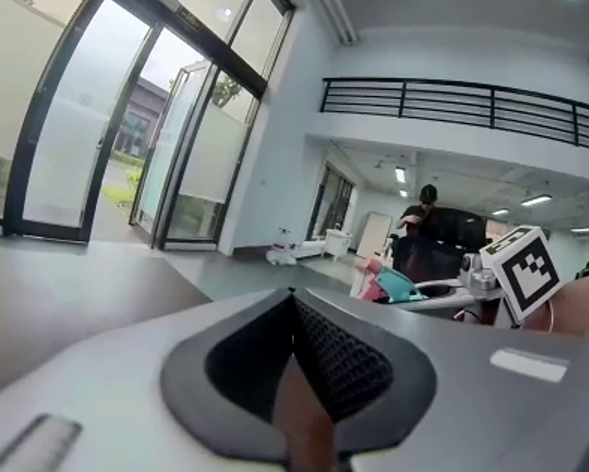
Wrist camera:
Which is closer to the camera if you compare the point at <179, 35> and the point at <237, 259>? The point at <179, 35>.
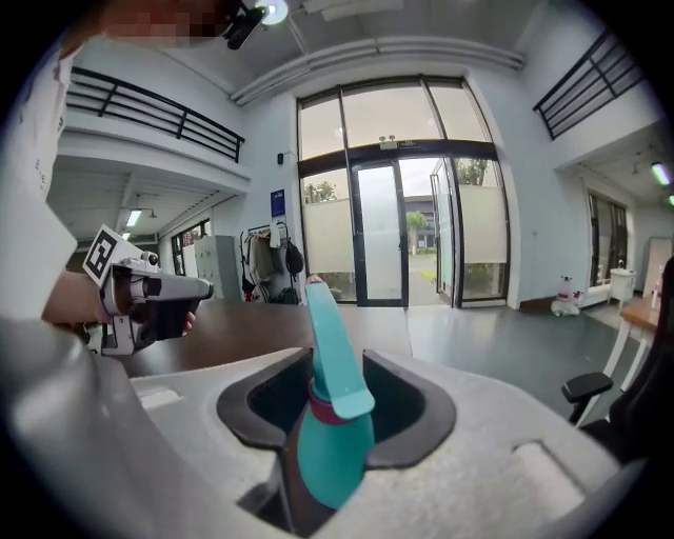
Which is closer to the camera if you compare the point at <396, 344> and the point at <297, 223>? The point at <396, 344>.
